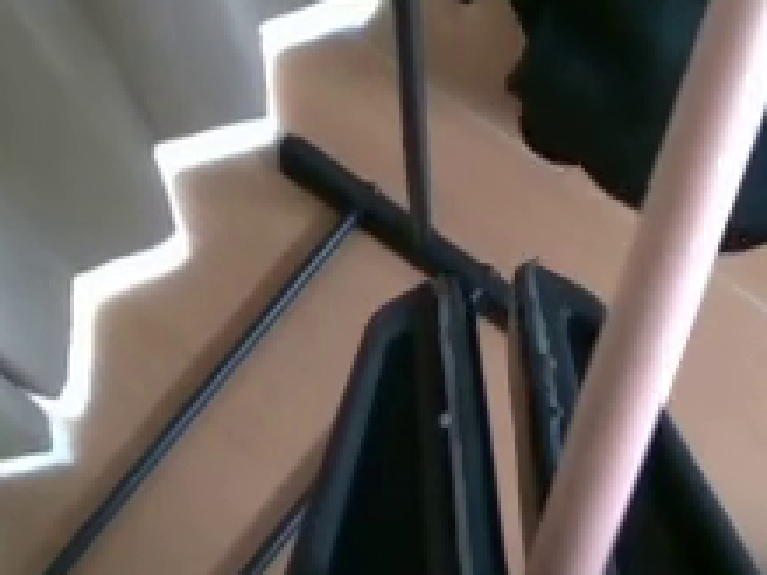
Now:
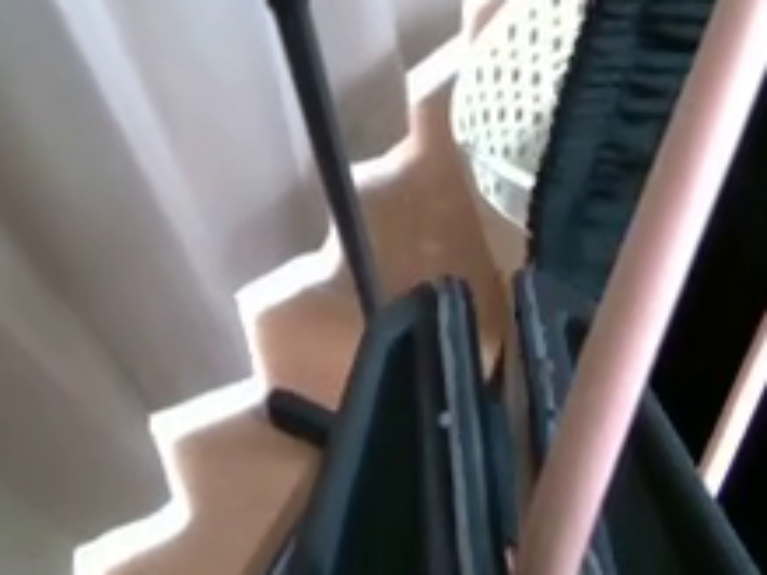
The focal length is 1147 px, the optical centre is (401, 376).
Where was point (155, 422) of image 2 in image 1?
[161, 152]
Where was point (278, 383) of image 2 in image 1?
[291, 129]
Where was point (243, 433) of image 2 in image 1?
[249, 175]
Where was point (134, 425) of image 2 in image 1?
[141, 154]
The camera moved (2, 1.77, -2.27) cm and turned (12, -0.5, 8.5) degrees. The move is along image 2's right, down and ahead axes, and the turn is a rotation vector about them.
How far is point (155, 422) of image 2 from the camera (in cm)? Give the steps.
In image 1: (161, 152)
Lens distortion: small
Corrected for the turn = (161, 152) rotated by (-12, 0.5, -8.5) degrees = (163, 431)
Shift in y = 431 - 422 = 9 px, too small to triangulate
Depth by eye ~ 129.2 cm
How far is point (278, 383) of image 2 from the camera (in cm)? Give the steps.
In image 1: (291, 129)
Lens distortion: small
Corrected for the turn = (291, 129) rotated by (-12, 0.5, -8.5) degrees = (286, 390)
Shift in x = 286 - 278 = 8 px, too small to triangulate
Depth by eye ~ 142.9 cm
